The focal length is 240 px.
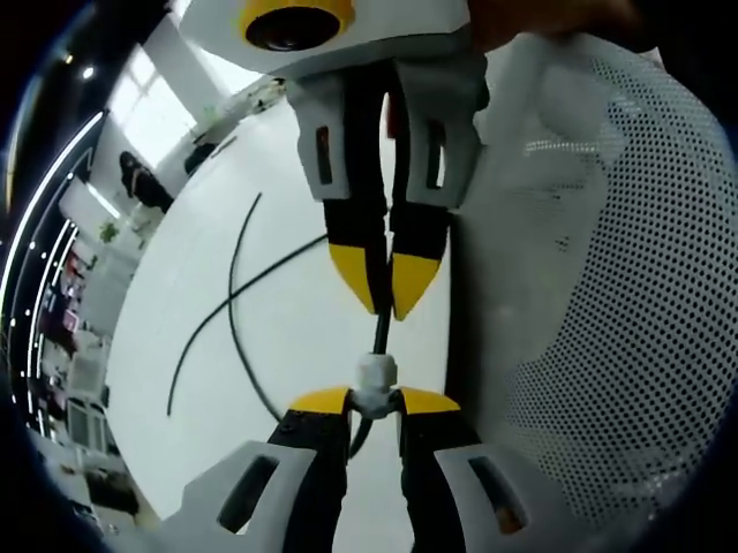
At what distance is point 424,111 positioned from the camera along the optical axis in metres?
0.069

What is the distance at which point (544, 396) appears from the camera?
153mm

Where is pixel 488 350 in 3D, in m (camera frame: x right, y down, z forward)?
(0.105, 0.065, 0.196)

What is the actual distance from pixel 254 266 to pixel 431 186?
0.336 m

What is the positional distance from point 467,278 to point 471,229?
6.2 centimetres

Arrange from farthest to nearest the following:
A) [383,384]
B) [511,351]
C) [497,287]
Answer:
[497,287]
[511,351]
[383,384]

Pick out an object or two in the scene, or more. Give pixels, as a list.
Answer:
- small white cable gland [376, 380]
- black cable [381, 334]

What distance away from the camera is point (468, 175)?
0.250 feet

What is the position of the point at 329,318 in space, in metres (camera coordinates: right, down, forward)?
(-0.047, 0.043, 0.262)

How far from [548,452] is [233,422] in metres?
0.343

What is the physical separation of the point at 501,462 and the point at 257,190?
576 mm

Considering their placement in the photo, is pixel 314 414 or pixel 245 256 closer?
pixel 314 414

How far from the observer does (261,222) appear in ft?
1.319

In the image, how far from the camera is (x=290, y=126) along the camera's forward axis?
2.160 ft

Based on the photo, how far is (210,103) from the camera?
5.590ft

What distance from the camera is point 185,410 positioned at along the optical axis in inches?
10.35

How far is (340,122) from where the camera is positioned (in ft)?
0.280

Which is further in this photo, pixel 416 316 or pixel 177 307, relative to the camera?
pixel 177 307
